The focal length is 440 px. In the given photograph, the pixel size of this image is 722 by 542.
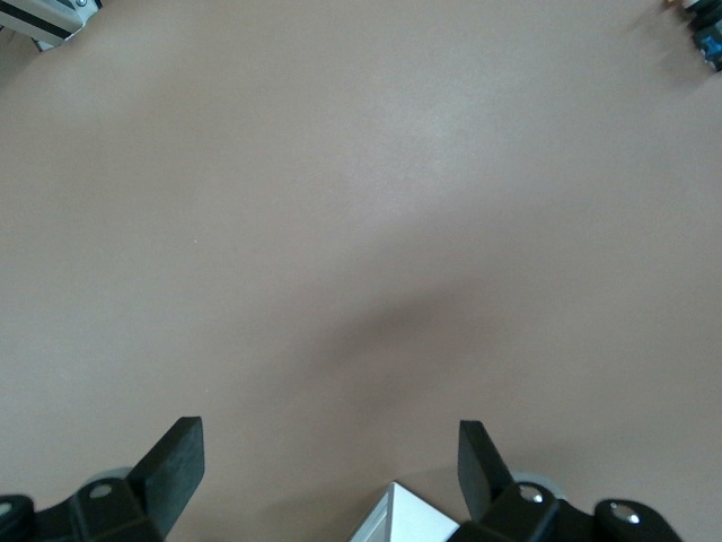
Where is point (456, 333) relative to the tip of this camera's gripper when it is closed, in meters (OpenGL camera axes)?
(0.104, -0.002, -0.276)

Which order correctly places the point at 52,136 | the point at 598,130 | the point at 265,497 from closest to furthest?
the point at 598,130 → the point at 52,136 → the point at 265,497

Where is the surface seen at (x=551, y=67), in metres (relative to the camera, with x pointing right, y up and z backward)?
(0.167, 0.183, -0.385)

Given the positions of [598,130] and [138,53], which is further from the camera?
[138,53]

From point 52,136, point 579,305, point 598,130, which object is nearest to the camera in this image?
point 598,130

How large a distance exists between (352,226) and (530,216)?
0.558ft

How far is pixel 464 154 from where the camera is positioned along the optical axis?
1.336ft

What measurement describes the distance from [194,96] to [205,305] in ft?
0.693

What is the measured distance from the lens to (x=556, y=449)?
45.1 cm

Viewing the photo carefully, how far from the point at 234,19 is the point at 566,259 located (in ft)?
1.274

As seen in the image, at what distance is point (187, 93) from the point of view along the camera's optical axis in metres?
0.426

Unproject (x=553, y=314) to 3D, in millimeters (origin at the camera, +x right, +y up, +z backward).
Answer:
(185, -41, -425)

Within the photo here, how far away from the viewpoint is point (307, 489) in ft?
1.617

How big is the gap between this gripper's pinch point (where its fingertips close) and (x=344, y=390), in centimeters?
30.8

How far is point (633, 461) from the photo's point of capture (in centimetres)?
44.4

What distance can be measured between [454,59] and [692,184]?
243 mm

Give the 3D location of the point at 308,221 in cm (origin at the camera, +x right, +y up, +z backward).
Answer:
(-5.5, 5.1, -43.6)

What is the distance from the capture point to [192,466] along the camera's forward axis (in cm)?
14.2

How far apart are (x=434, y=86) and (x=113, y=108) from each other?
320mm

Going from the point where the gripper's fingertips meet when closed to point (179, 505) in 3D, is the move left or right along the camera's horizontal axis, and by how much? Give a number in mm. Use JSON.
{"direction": "left", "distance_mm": 44}

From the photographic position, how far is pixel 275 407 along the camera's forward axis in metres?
0.478

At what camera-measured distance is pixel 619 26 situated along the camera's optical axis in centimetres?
37.3

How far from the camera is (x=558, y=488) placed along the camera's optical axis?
0.458m

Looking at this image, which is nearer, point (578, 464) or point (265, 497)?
point (578, 464)

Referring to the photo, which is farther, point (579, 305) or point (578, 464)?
point (578, 464)

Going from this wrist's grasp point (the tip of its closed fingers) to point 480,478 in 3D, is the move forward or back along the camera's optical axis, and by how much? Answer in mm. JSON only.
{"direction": "back", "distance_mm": 44}

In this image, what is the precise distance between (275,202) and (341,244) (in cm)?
7.8
